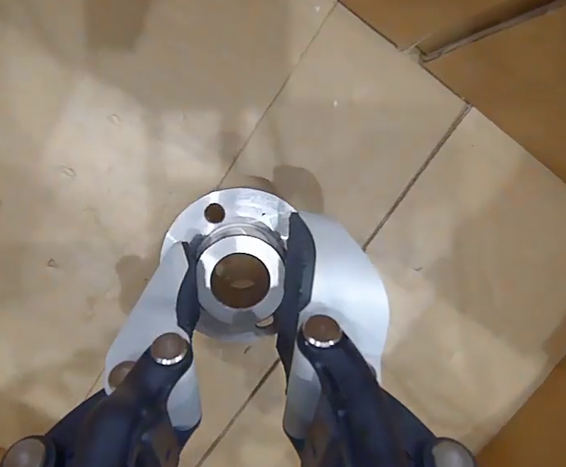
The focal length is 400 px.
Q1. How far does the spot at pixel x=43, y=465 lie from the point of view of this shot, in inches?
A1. 2.7 in

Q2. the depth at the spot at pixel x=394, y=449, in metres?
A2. 0.073 m

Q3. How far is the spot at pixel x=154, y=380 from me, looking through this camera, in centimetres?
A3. 8.1 cm

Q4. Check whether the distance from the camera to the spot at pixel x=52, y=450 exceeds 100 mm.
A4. Nope

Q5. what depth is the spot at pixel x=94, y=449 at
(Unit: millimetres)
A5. 68 mm

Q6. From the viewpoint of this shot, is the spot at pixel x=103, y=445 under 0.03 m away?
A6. Nope

